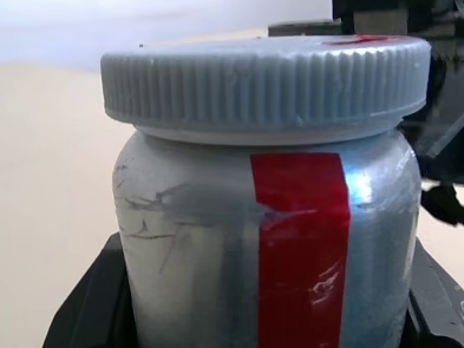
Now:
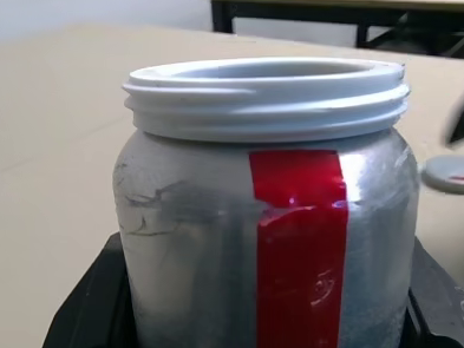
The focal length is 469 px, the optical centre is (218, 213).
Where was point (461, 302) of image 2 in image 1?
on the gripper
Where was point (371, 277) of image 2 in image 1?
on the gripper
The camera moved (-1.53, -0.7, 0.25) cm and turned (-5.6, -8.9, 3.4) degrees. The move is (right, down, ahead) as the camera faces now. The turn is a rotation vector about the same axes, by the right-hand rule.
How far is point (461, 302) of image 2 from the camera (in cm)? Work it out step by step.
Match in image 1: it moves with the camera, so can't triangulate
Depth ≈ 8.2 cm
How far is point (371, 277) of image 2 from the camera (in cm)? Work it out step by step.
Match in image 1: it moves with the camera, so can't triangulate
Depth ≈ 7.2 cm
